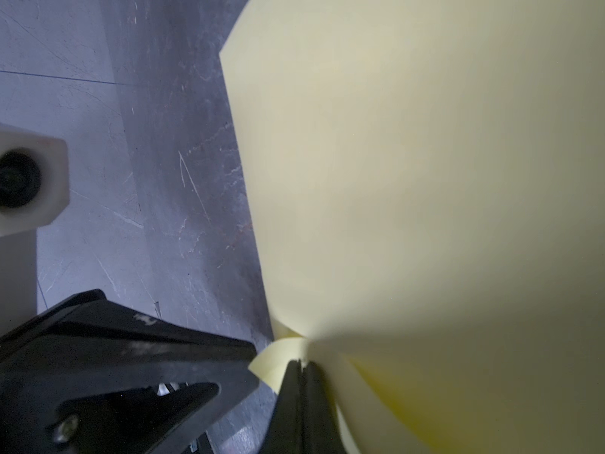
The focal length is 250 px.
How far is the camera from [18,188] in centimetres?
8.8

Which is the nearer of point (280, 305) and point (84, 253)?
point (280, 305)

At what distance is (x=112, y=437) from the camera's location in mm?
97

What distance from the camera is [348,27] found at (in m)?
0.054

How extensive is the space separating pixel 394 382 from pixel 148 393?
0.115 metres

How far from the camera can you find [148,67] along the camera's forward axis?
0.211 m

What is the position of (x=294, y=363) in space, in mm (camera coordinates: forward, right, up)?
(90, -3, -45)

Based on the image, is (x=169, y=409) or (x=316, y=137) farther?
(x=169, y=409)

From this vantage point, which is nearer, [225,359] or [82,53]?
[225,359]

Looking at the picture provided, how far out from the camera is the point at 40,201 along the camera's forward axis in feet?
0.305

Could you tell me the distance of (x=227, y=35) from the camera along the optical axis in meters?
0.098

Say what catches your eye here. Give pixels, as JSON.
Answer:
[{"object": "paper", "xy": [448, 196]}]

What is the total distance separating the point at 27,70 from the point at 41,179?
52.5 cm

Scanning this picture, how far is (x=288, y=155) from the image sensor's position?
7.8cm

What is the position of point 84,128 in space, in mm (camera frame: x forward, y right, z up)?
(470, -398, 168)

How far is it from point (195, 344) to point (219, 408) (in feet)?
0.083

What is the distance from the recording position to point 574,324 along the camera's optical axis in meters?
0.037

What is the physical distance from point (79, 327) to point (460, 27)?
5.69 inches
